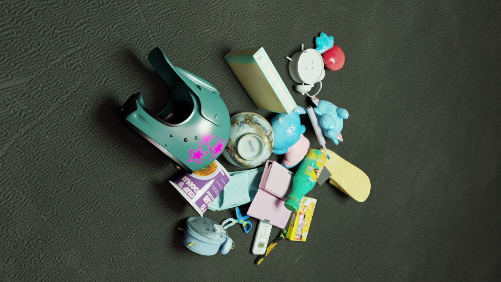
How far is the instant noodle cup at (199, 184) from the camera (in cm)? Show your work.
Edges: (185, 199), (222, 165)
Actual size: about 12.9 cm
Size in pixels = sqrt((222 - 185)^2 + (199 - 165)^2) = 50 px
Focal length: about 360 px
Distance = focal length * actual size / size in pixels = 360 * 12.9 / 50 = 92.9 cm
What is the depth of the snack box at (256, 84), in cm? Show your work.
Edges: (241, 49), (284, 113)
Actual size: about 20.7 cm
Size in pixels = sqrt((284 - 241)^2 + (113 - 49)^2) = 77 px
Distance = focal length * actual size / size in pixels = 360 * 20.7 / 77 = 96.8 cm
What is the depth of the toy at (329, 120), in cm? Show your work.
Edges: (321, 100), (337, 144)
Actual size: about 15.0 cm
Size in pixels = sqrt((337 - 321)^2 + (144 - 100)^2) = 47 px
Distance = focal length * actual size / size in pixels = 360 * 15.0 / 47 = 114.9 cm
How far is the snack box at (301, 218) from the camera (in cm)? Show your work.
Edges: (307, 197), (295, 240)
Actual size: about 15.6 cm
Size in pixels = sqrt((307 - 295)^2 + (240 - 197)^2) = 45 px
Distance = focal length * actual size / size in pixels = 360 * 15.6 / 45 = 124.8 cm
